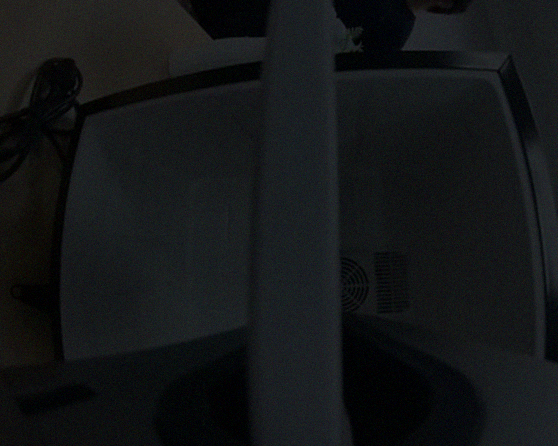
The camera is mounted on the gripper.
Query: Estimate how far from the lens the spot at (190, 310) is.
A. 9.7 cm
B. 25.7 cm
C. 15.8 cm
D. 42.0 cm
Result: D.
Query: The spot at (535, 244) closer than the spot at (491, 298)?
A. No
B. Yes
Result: B.
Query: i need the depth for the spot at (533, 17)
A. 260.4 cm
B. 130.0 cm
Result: B.
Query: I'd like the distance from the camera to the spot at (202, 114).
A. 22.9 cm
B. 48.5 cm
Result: A.
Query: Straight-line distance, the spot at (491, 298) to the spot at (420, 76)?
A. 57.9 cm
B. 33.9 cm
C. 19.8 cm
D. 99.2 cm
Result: C.
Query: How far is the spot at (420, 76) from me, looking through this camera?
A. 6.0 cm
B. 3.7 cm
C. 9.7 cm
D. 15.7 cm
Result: D.
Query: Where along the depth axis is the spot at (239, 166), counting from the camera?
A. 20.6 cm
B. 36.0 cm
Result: B.
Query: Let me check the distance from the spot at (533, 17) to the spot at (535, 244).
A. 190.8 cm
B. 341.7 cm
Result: B.
